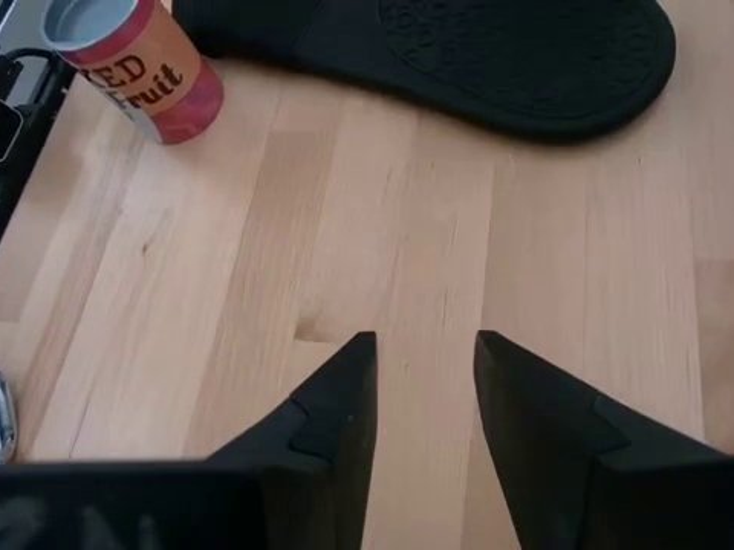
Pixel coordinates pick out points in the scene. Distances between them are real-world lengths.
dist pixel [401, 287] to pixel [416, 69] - 130 mm
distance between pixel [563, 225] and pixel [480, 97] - 84 mm
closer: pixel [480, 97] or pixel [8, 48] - Pixel [480, 97]
